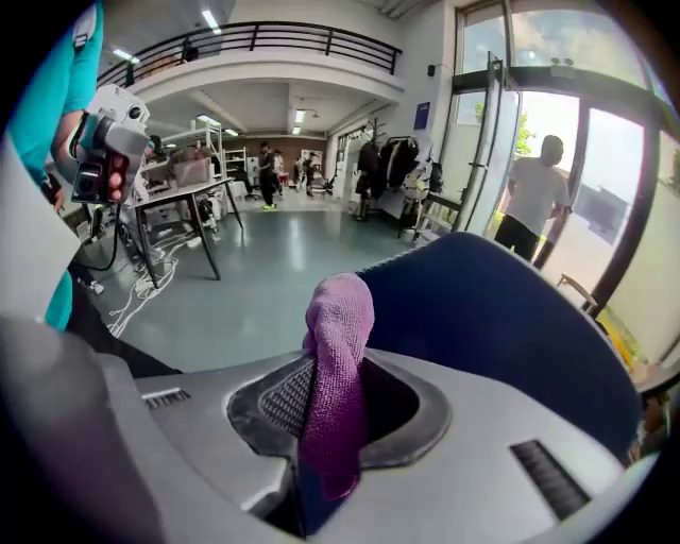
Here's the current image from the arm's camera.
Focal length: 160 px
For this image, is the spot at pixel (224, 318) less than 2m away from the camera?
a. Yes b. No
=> a
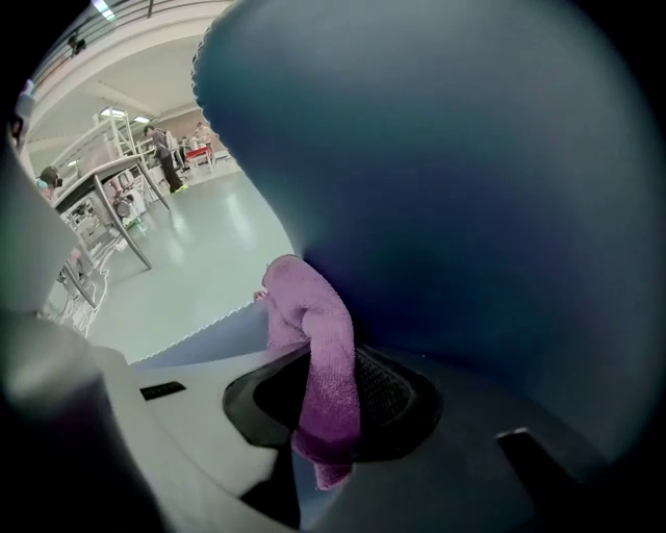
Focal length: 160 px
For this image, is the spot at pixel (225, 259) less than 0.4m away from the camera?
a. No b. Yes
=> a
